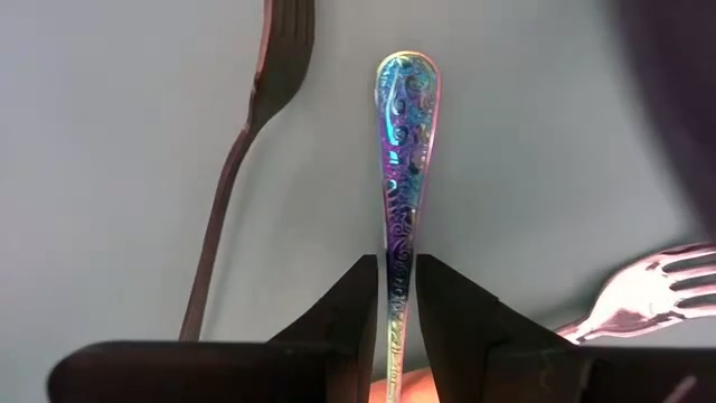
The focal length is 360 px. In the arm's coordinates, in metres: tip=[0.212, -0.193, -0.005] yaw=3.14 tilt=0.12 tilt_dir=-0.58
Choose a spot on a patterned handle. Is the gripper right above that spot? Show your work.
Patterned handle: pixel (398, 274)
Spot straight below the gripper: (394, 268)
Error right in the image ~ 0.002 m
Error up in the image ~ -0.001 m
Image right, in the arm's axes = (cos(yaw), sin(yaw)) = (cos(3.14), sin(3.14)) = (-1.000, 0.002)
Image up, in the arm's axes = (-sin(yaw), cos(yaw)) = (-0.002, -1.000)
Move = error right * image right + error up * image up = 0.002 * (-1.000, 0.002) + (-0.001) * (-0.002, -1.000) = (-0.002, 0.001) m
Goal = tip + move = (0.212, -0.193) + (-0.002, 0.001) = (0.210, -0.192) m
Length of the move = sqrt((-0.002)**2 + 0.001**2) = 0.002 m
Lined up (within 0.02 m)? 0.002 < 0.02, so yes
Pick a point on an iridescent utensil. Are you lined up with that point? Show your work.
Iridescent utensil: pixel (404, 146)
Spot straight below the gripper: (394, 268)
Error right in the image ~ 0.002 m
Error up in the image ~ 0.037 m
Image right, in the arm's axes = (cos(yaw), sin(yaw)) = (cos(3.14), sin(3.14)) = (-1.000, 0.002)
Image up, in the arm's axes = (-sin(yaw), cos(yaw)) = (-0.002, -1.000)
Move = error right * image right + error up * image up = 0.002 * (-1.000, 0.002) + 0.037 * (-0.002, -1.000) = (-0.002, -0.037) m
Goal = tip + move = (0.212, -0.193) + (-0.002, -0.037) = (0.210, -0.230) m
Length of the move = sqrt((-0.002)**2 + (-0.037)**2) = 0.037 m
Lined up (within 0.02 m)? 0.037 >= 0.02, so no
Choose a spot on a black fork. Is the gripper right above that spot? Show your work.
Black fork: pixel (283, 65)
Spot straight below the gripper: (394, 268)
Error right in the image ~ -0.028 m
Error up in the image ~ 0.058 m
Image right, in the arm's axes = (cos(yaw), sin(yaw)) = (cos(3.14), sin(3.14)) = (-1.000, 0.002)
Image up, in the arm's axes = (-sin(yaw), cos(yaw)) = (-0.002, -1.000)
Move = error right * image right + error up * image up = -0.028 * (-1.000, 0.002) + 0.058 * (-0.002, -1.000) = (0.028, -0.058) m
Goal = tip + move = (0.212, -0.193) + (0.028, -0.058) = (0.240, -0.251) m
Length of the move = sqrt(0.028**2 + (-0.058)**2) = 0.064 m
Lined up (within 0.02 m)? 0.064 >= 0.02, so no
